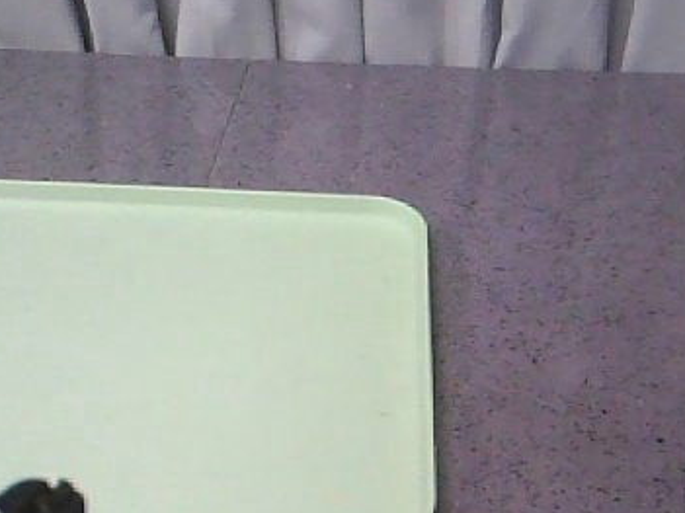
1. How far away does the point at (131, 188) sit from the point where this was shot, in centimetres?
56.4
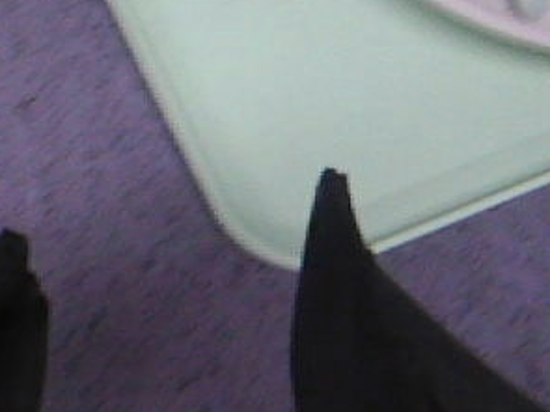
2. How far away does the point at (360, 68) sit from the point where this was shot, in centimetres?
33.6
